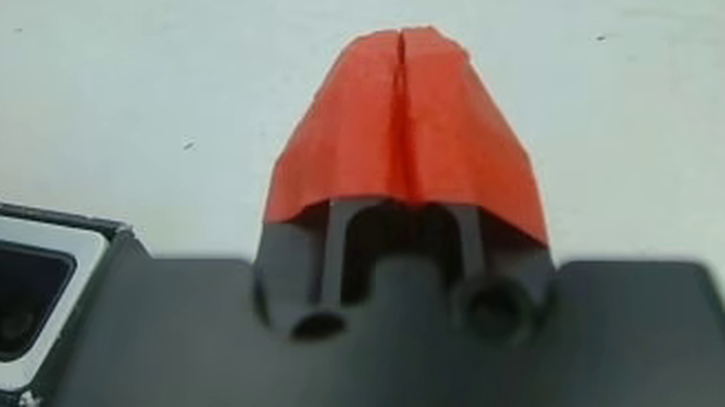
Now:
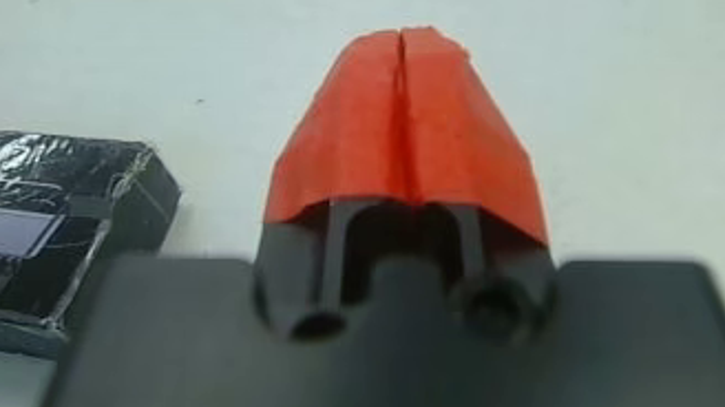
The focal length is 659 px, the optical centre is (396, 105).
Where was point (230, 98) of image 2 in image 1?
[221, 145]
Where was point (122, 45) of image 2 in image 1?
[110, 82]
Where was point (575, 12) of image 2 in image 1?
[582, 66]
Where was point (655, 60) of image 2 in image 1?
[664, 122]
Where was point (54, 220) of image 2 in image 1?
moved
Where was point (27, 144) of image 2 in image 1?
moved
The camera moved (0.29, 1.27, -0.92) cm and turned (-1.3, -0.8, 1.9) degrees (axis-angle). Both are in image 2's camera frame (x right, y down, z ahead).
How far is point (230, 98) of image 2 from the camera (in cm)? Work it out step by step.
Match in image 1: (221, 145)
Lens distortion: small
Without the rotation = (221, 145) rotated by (1.3, 0.8, -1.9) degrees = (232, 135)
Shift in y = 135 - 98 = 37 px
Pixels from centre = 135 - 105 = 30 px
Depth = (focal length * move down - pixels from centre * move ahead) / shift = (659 * 1.27 - 30 * (-0.92)) / 37 = (836.93 - (-27.6)) / 37 = 864.53 / 37 = 23.4 cm
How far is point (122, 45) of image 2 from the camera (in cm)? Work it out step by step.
Match in image 1: (110, 82)
Lens distortion: small
Without the rotation = (110, 82) rotated by (1.3, 0.8, -1.9) degrees = (120, 76)
Shift in y = 76 - 45 = 31 px
Pixels from centre = 76 - 105 = -29 px
Depth = (focal length * move down - pixels from centre * move ahead) / shift = (659 * 1.27 - (-29) * (-0.92)) / 31 = (836.93 - 26.68) / 31 = 810.25 / 31 = 26.1 cm
